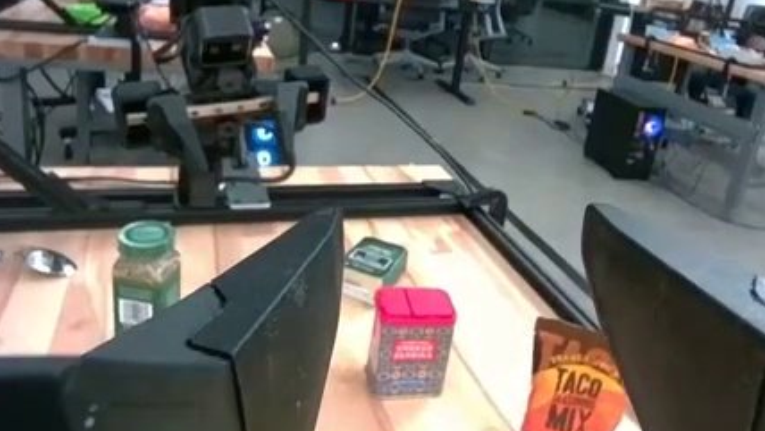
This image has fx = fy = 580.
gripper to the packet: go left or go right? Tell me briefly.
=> The side of the gripper that the packet is on is the right.
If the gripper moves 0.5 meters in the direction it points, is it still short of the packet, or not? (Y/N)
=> N
